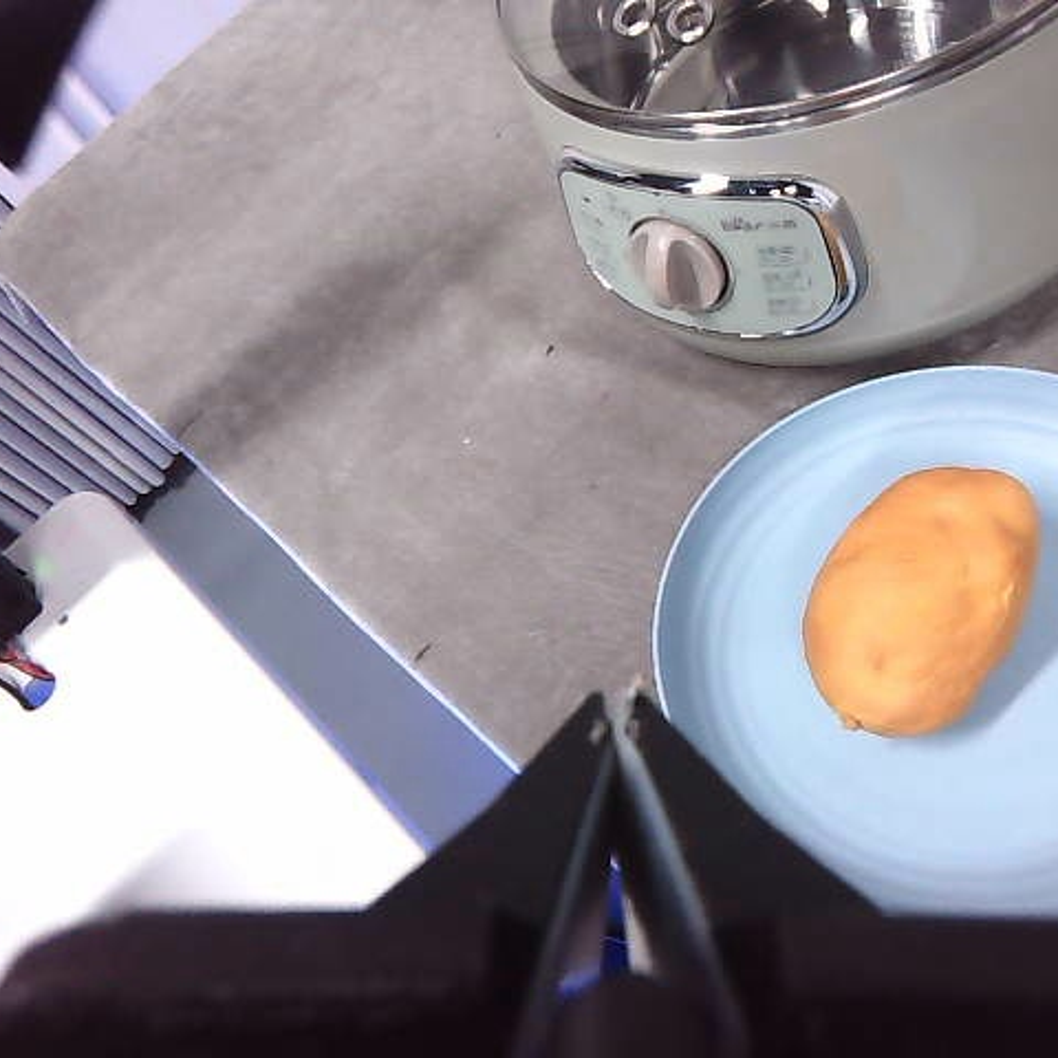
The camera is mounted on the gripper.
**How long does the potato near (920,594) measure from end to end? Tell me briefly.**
around 8.8 centimetres

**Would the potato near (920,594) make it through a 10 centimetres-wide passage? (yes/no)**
yes

